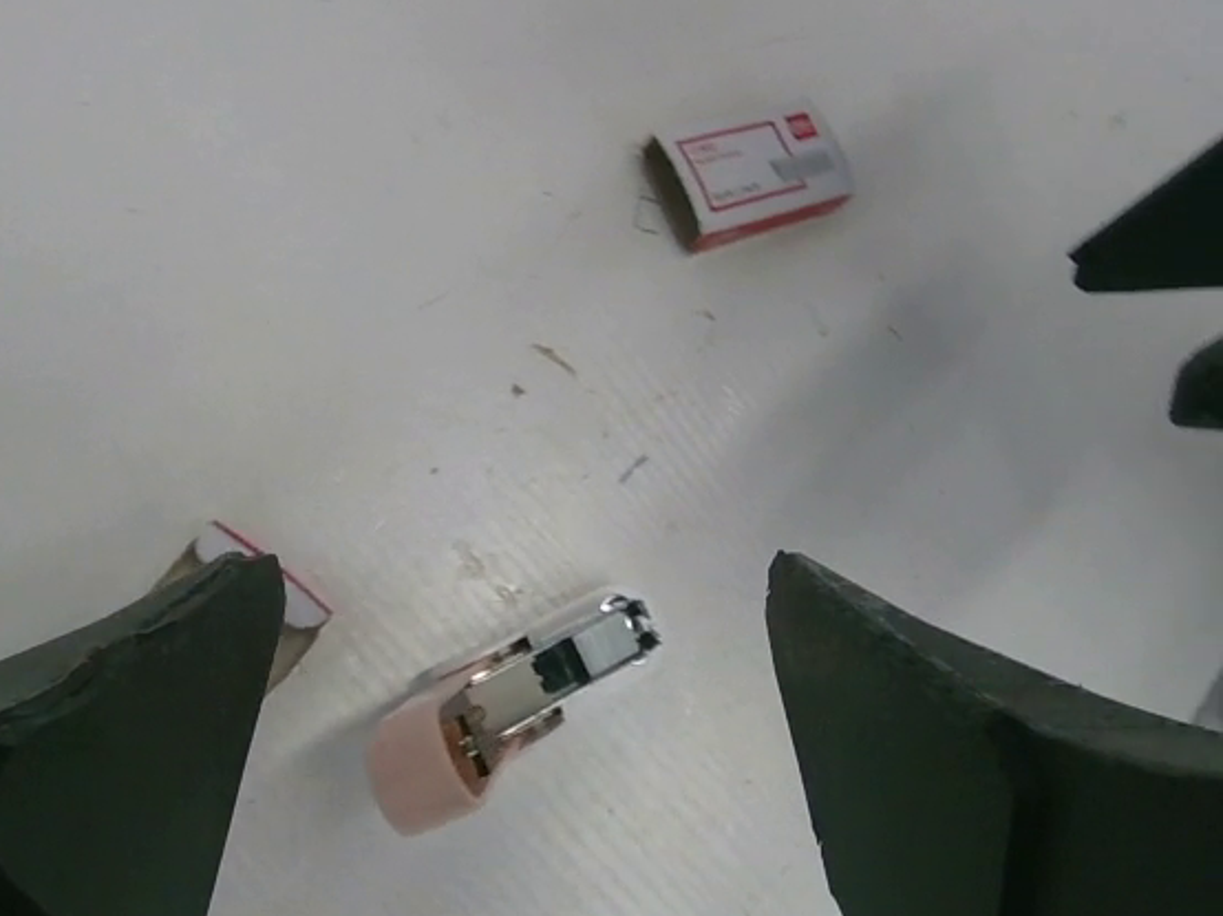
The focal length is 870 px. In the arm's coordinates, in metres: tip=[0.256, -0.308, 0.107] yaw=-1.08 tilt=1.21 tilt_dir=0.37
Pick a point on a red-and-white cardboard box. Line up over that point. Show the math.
Red-and-white cardboard box: at (745, 177)
Going straight down, the gripper lands at: (422, 634)
Error right in the image ~ 0.097 m
Error up in the image ~ 0.149 m
Image right, in the arm's axes = (cos(yaw), sin(yaw)) = (cos(-1.08), sin(-1.08)) = (0.471, -0.882)
Image up, in the arm's axes = (-sin(yaw), cos(yaw)) = (0.882, 0.471)
Move = error right * image right + error up * image up = 0.097 * (0.471, -0.882) + 0.149 * (0.882, 0.471) = (0.177, -0.015) m
Goal = tip + move = (0.256, -0.308) + (0.177, -0.015) = (0.433, -0.323) m
Length of the move = sqrt(0.177**2 + (-0.015)**2) = 0.178 m
Already lined up (within 0.02 m)? 0.178 >= 0.02, so no
